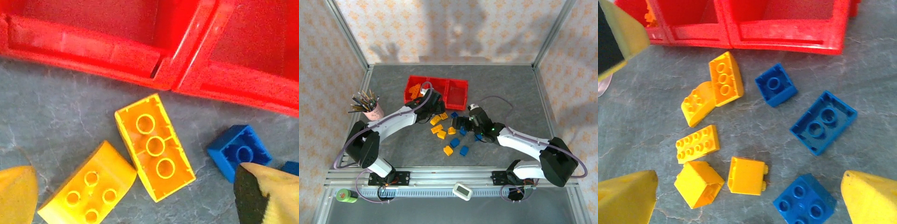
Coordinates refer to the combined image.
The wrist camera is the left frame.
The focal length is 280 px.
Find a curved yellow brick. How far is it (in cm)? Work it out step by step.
Position in the image: (87, 192)
Endpoints: (71, 177), (108, 212)
Apparent span = √((108 − 71)² + (212 − 177)²) = 51 px
Physical span ≈ 3.2 cm
Depth = focal length × physical span / apparent span = 280 × 3.2 / 51 = 17.6 cm
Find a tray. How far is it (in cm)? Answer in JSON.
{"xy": [190, 57], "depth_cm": 17.0}
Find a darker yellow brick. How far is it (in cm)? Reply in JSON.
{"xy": [154, 146], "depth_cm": 18.8}
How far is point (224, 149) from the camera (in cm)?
20.8
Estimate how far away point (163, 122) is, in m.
0.191
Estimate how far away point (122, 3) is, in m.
0.218
